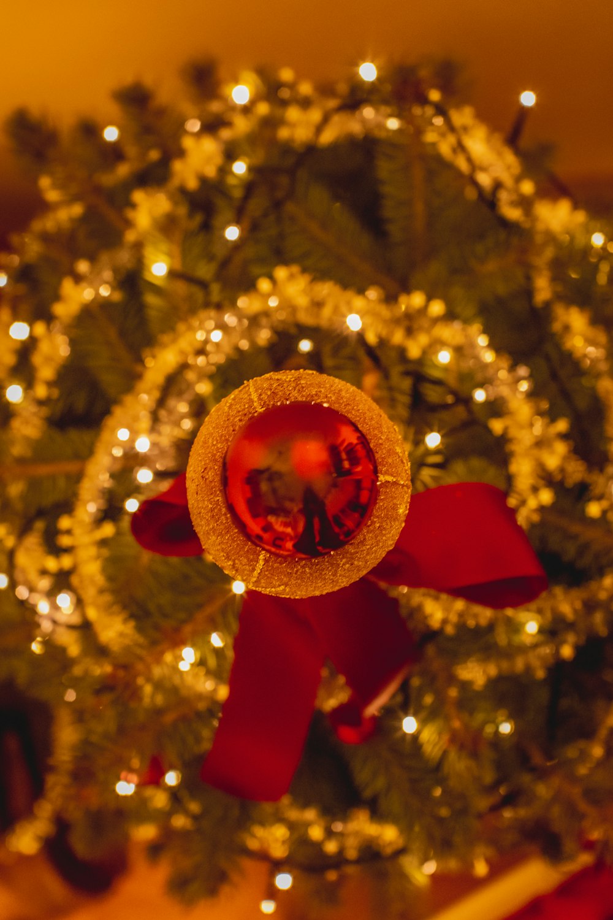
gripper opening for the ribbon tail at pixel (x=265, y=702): 39 millimetres
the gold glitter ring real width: 88 millimetres
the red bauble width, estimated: 59 millimetres
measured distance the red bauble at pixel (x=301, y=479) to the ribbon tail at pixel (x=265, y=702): 130 millimetres
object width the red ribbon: 184 millimetres
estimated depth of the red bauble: 338 millimetres
